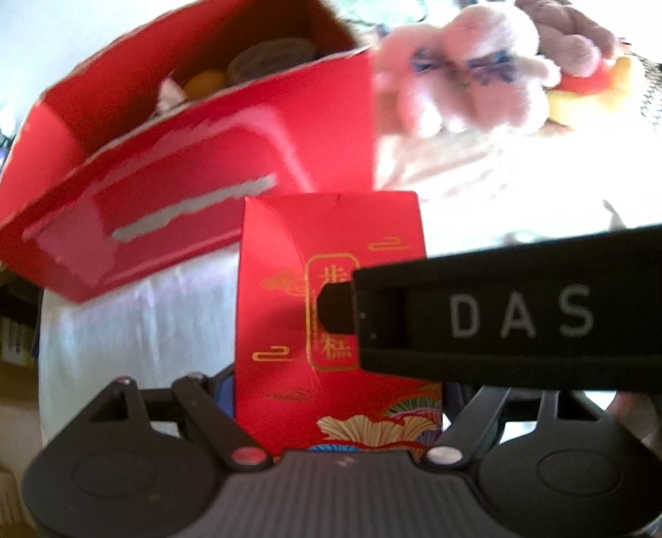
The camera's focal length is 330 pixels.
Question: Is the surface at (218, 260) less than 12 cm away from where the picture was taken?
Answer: No

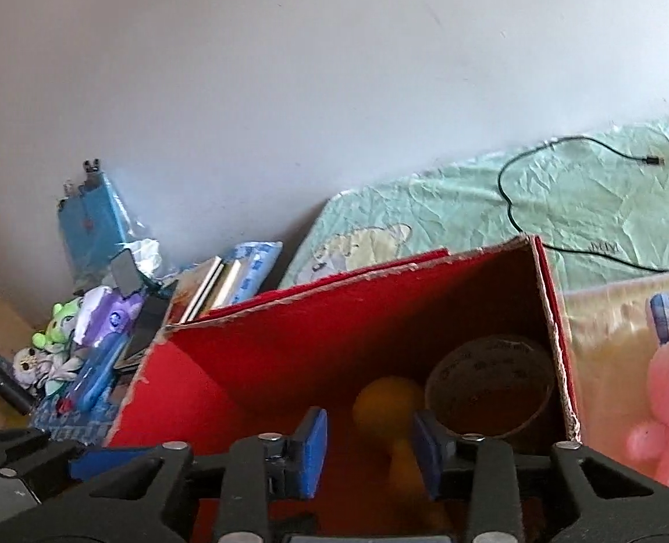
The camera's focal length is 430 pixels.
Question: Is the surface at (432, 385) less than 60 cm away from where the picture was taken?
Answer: Yes

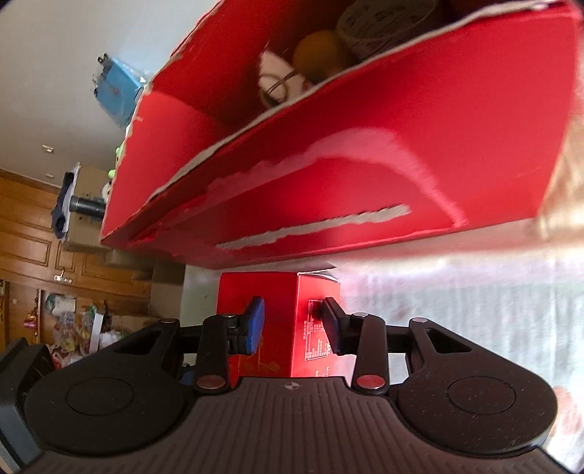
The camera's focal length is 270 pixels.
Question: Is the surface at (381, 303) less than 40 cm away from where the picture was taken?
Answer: Yes

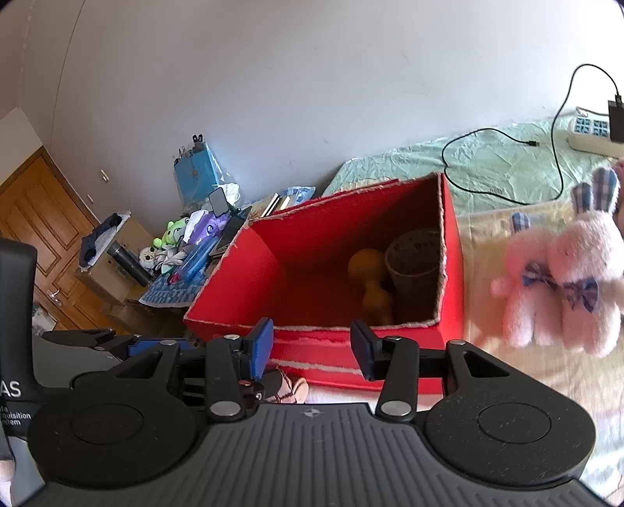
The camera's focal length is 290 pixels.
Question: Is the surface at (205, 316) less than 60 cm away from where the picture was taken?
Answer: Yes

